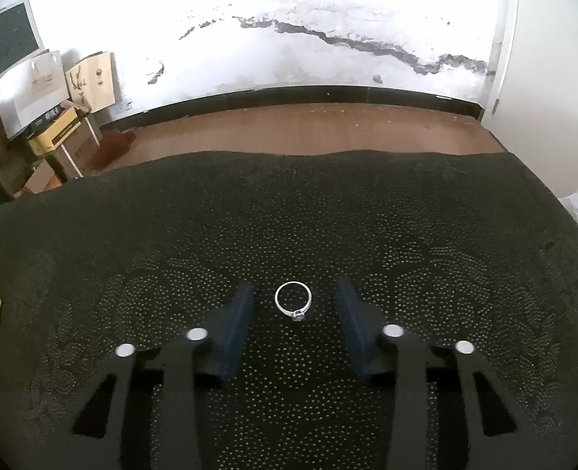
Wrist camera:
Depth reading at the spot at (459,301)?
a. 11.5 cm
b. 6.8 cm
a
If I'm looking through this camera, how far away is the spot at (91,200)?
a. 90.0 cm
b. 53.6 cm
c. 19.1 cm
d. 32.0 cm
c
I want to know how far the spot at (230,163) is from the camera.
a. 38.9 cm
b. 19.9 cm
b
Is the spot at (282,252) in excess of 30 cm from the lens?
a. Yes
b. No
b
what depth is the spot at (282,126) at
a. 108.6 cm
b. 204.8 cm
a
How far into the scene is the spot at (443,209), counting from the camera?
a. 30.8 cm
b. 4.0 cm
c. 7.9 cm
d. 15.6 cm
d
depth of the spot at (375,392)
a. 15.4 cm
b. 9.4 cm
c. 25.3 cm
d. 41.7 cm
b
